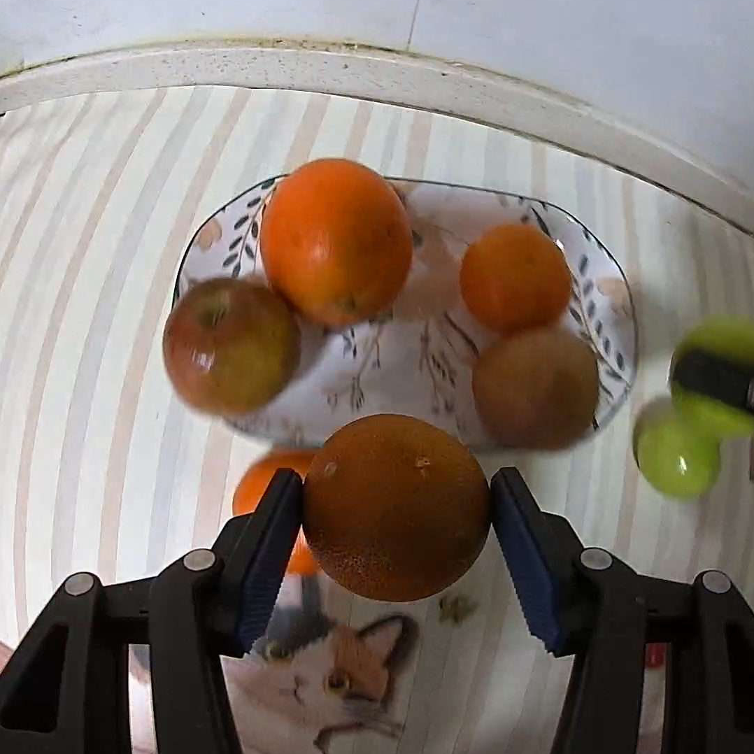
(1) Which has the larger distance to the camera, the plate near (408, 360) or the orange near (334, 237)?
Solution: plate
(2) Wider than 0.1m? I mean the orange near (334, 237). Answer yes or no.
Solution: No
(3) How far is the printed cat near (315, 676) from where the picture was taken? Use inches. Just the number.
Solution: 8.0
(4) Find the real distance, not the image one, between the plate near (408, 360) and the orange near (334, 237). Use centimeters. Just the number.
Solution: 9.1
